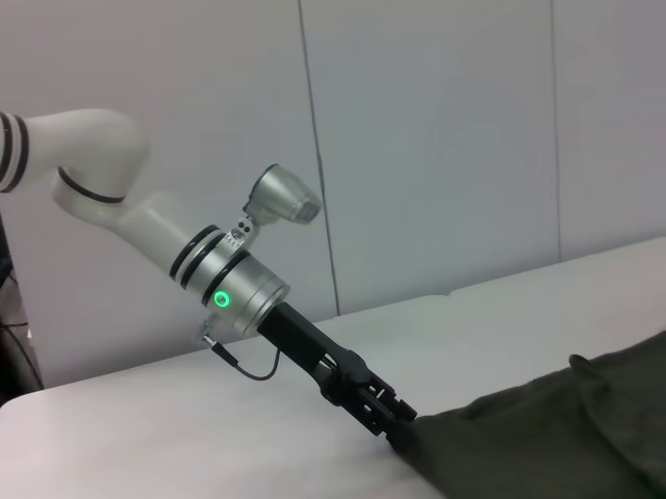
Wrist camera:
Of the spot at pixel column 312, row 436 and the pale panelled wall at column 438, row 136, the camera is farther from the pale panelled wall at column 438, row 136.
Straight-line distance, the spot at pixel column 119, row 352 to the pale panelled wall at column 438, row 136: 21in.
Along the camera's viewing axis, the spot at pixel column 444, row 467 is 20in out.
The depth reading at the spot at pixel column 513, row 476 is 19in.
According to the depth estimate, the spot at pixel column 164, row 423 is 25in from the camera.
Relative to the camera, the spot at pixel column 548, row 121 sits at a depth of 38in.
